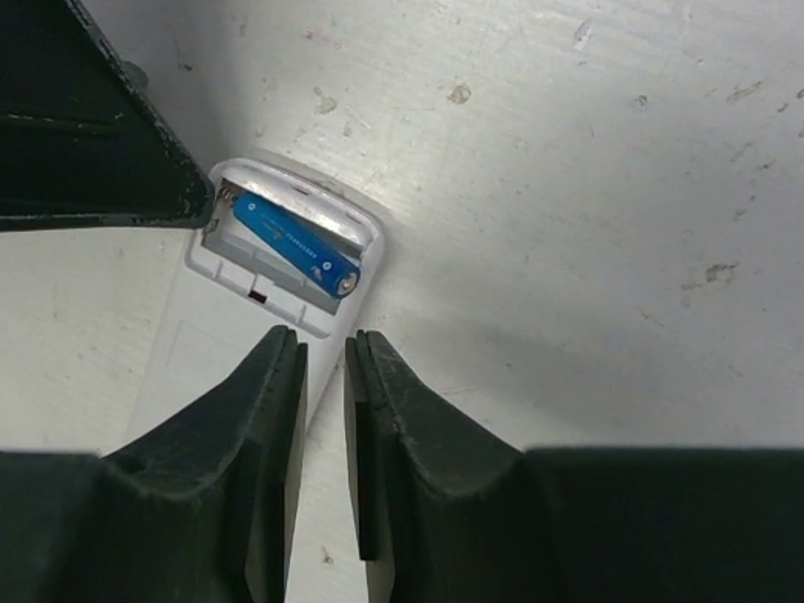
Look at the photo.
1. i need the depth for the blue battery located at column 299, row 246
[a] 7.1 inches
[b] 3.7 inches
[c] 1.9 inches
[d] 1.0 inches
[a]
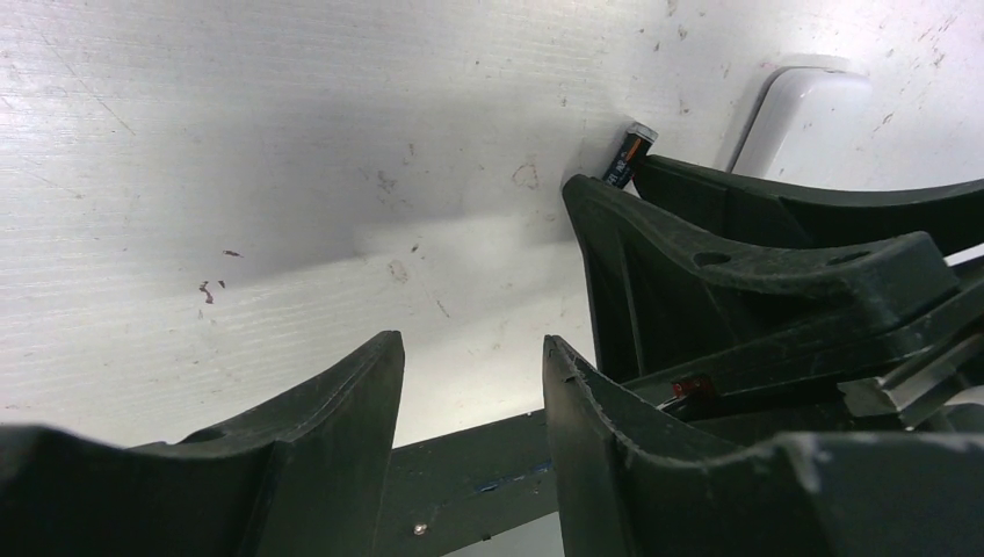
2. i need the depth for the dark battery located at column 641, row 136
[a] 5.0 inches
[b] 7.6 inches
[b]
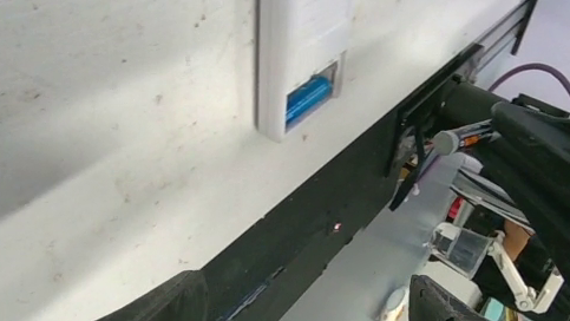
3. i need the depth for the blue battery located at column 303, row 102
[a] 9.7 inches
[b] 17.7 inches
[a]
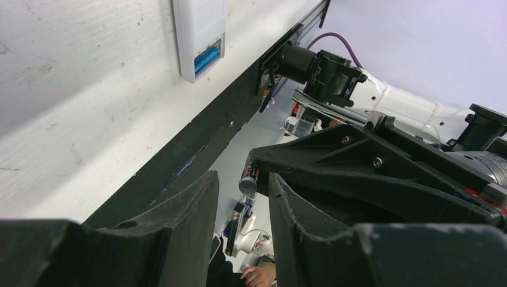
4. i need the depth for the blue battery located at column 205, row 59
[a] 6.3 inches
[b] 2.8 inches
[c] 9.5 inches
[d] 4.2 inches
[c]
